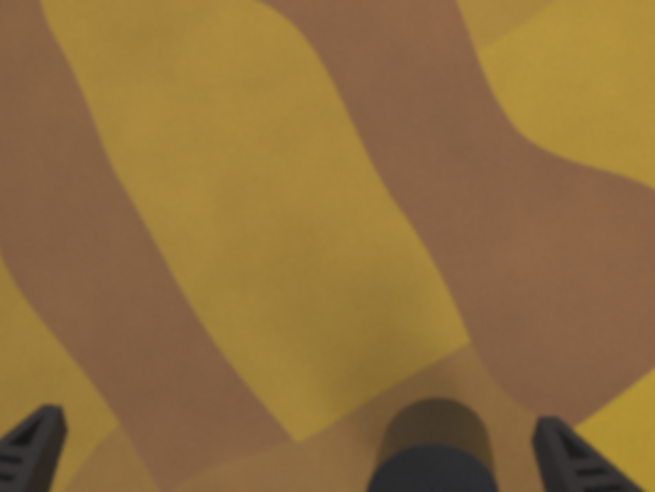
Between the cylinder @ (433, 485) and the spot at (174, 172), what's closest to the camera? The cylinder @ (433, 485).
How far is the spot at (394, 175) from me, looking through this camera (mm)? 175 millimetres.
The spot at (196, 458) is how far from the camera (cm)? 18.6 centimetres.
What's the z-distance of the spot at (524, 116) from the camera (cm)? 17.0 centimetres.
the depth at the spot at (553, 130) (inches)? 6.6 inches.
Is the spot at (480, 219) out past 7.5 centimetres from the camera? Yep.
